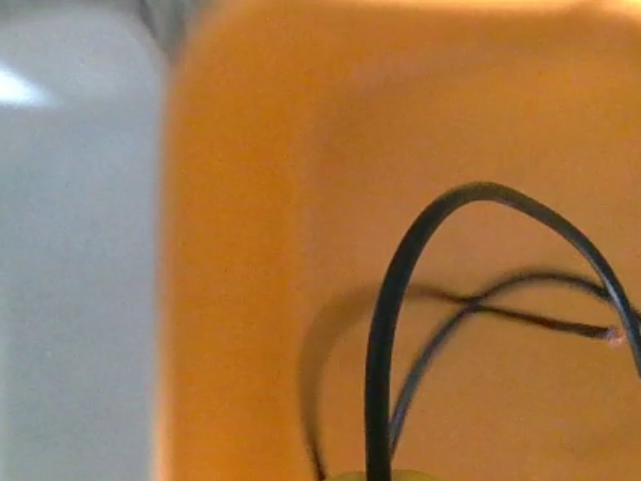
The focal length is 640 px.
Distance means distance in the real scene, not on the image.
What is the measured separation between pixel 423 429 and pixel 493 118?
108 millimetres

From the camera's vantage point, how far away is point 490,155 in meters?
0.213

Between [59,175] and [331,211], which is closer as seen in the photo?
[331,211]

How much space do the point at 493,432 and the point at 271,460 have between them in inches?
2.90

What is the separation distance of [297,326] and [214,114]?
79 millimetres

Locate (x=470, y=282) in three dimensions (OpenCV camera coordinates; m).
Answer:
(0.050, 0.014, 0.210)

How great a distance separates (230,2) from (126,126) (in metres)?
0.106

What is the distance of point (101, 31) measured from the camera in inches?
10.25

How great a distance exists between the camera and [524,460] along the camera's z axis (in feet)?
0.635

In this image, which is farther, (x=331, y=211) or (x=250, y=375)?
(x=331, y=211)

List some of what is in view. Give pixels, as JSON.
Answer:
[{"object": "single black cable", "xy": [390, 299]}]

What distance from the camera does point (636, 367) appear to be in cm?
18.3

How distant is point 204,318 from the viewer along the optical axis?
0.625 feet

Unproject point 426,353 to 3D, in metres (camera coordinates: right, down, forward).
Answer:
(0.036, 0.038, 0.212)

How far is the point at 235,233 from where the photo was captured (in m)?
0.203

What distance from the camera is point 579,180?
199 mm

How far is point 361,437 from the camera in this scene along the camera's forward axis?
0.717 ft

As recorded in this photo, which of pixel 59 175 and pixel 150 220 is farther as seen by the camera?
pixel 59 175
